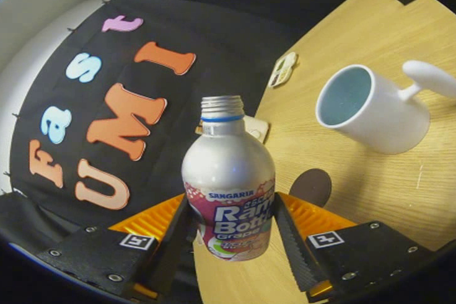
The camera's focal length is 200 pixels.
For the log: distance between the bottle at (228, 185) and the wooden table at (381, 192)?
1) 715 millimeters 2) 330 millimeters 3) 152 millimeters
3
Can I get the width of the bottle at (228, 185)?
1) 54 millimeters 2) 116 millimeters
1
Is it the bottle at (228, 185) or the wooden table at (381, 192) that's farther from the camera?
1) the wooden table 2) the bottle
1
